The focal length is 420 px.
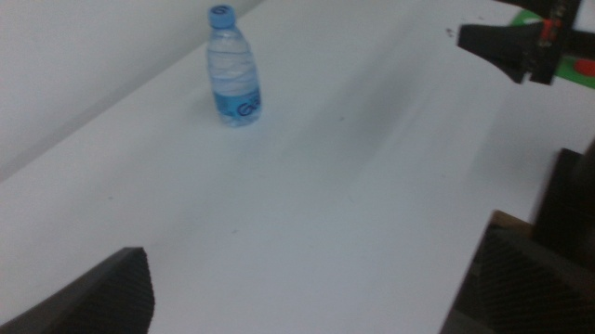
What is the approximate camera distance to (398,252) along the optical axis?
475 mm

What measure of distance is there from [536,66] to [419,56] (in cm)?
36.3

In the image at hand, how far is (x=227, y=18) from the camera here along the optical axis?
48.5cm

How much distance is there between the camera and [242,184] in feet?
1.782

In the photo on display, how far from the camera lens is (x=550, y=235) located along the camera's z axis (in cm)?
47.8

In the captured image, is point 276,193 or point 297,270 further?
point 276,193

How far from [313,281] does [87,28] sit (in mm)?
481

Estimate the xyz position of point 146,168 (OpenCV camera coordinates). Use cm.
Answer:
(-20.8, -0.1, 56.3)

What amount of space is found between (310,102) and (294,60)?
0.103m

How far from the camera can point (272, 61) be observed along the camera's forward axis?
696 mm

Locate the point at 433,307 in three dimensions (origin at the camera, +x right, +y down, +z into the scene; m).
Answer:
(0.136, 0.143, 0.435)

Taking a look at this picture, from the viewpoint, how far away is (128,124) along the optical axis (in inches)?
24.24

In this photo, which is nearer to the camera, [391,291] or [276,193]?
[391,291]

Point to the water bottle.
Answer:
(232, 69)

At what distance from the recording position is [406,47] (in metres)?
0.714

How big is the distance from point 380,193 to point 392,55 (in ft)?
0.942

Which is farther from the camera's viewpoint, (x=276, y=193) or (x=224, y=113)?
(x=224, y=113)

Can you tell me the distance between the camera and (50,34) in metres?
0.571
